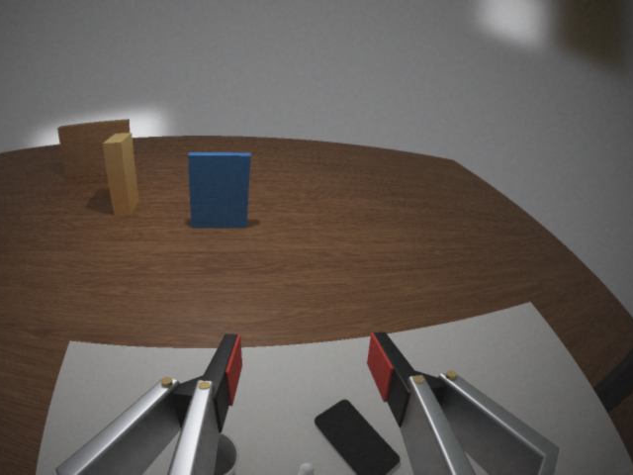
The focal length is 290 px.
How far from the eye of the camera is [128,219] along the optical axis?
2.009 m

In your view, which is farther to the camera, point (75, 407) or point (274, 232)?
point (274, 232)

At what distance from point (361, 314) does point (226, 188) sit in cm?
123.3

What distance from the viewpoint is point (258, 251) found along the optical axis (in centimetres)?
198.0

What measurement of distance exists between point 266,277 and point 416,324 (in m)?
0.969

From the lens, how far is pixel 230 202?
6.681ft

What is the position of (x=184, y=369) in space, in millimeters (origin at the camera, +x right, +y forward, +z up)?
(-231, 451, -239)

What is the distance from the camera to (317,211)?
8.571 feet

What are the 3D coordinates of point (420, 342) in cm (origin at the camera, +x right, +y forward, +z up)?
(23.9, 60.6, -23.4)

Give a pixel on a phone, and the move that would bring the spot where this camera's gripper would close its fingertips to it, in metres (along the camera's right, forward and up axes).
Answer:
[356, 439], offset (0.079, 0.253, -0.268)

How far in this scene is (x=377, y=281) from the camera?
1937 mm

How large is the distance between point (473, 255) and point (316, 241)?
1.489 meters

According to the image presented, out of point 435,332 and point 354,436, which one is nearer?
point 354,436

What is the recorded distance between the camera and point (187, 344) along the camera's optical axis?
126.0 cm

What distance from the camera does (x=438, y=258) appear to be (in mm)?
2310

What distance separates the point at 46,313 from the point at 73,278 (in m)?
0.318

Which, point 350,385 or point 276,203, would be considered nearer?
point 350,385

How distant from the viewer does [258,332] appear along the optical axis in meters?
1.421
